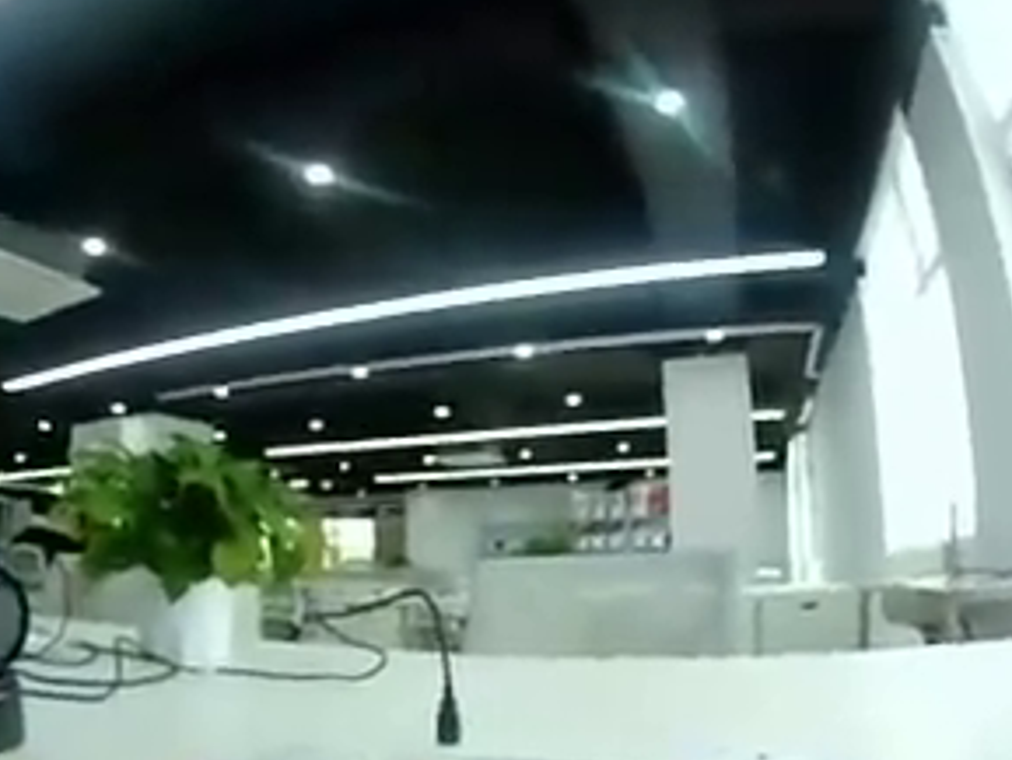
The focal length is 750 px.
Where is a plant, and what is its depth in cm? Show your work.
Location: (190, 513)
Opposite edges: (177, 439), (197, 581)
Size in pixels = √((197 − 177)² + (581 − 439)²) = 143 px
True size ≈ 18.7 cm
Depth = focal length × true size ÷ size in pixels = 750 × 18.7 ÷ 143 = 98.1 cm
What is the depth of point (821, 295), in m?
4.304
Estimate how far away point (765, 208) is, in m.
3.445
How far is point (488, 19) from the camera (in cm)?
241.5
